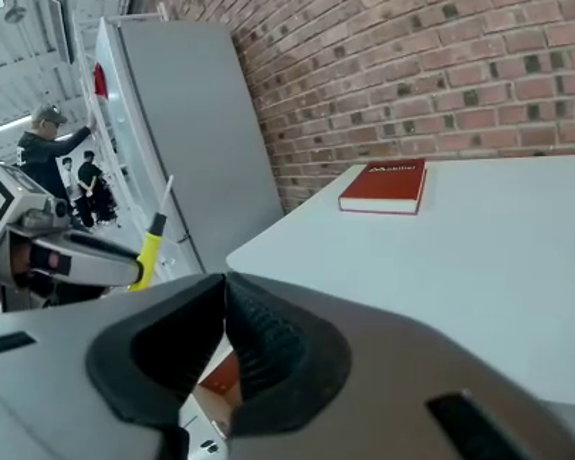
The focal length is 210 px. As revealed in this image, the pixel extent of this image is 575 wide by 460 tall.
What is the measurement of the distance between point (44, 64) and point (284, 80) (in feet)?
11.298

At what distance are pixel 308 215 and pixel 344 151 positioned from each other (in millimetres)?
387

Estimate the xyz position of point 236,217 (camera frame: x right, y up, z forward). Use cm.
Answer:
(-20.9, 4.6, 88.3)

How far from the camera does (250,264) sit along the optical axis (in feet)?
1.401

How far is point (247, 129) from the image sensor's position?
2.786 ft

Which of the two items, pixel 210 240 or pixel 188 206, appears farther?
pixel 210 240

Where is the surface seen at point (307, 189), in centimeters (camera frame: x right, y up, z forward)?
(9.6, 18.5, 101.3)

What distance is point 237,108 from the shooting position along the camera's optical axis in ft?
2.590

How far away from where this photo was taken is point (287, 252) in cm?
44.1

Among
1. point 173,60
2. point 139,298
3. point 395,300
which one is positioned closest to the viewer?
point 139,298

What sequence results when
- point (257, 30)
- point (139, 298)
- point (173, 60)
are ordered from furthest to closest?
point (257, 30) > point (173, 60) > point (139, 298)

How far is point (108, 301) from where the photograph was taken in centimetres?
5.9

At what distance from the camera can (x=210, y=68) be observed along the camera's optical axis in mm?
654

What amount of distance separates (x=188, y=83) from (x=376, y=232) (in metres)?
0.765

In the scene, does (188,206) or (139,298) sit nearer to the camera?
(139,298)

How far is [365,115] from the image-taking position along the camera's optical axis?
66.8 centimetres

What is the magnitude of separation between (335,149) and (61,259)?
2.804 feet

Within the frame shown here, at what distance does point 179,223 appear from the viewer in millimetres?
699

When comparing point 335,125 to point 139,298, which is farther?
point 335,125

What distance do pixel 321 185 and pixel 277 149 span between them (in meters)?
0.273

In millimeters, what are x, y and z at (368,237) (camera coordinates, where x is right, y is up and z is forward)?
(150, -18, 414)

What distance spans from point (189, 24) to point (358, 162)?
2.853 feet

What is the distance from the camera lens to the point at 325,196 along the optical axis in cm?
62.5
